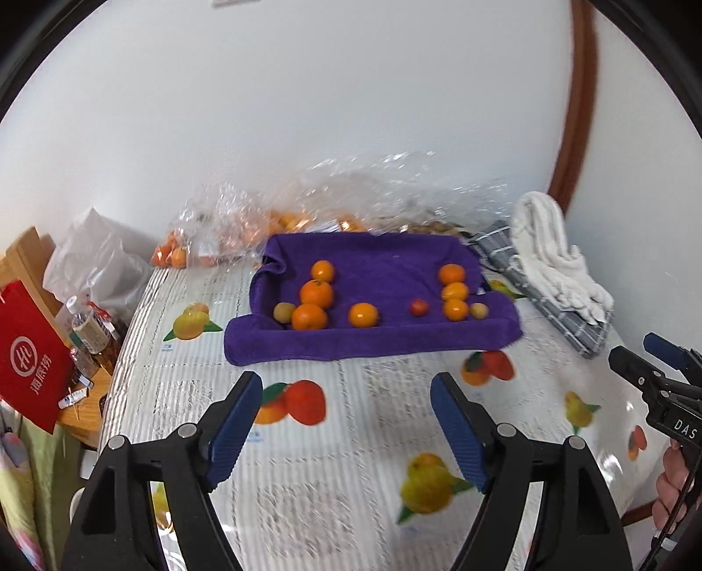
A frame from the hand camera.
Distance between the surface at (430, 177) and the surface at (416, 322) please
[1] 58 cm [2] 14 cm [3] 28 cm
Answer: 3
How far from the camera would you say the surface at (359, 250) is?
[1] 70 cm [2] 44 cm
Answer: 2
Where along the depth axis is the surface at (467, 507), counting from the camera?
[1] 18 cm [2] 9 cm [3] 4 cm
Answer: 1
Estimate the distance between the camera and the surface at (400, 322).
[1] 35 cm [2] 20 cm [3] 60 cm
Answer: 1
